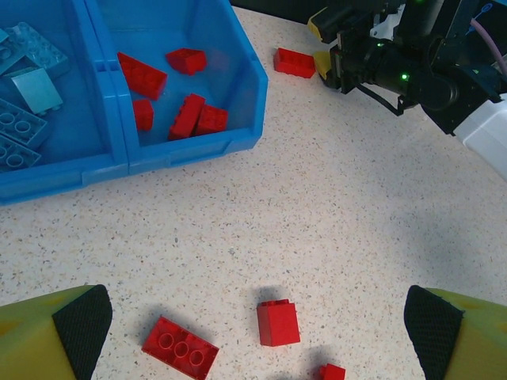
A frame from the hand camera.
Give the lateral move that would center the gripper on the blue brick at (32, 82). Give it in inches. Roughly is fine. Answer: Left 9 in
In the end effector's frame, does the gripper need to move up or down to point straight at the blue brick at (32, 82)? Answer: Up
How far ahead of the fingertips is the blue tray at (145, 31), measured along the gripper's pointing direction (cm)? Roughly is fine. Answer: 41 cm
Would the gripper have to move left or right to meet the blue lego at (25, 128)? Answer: Left
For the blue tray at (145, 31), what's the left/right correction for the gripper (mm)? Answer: Left 160 mm
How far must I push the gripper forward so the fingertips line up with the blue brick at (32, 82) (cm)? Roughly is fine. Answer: 26 cm
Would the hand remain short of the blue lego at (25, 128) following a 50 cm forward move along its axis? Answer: No
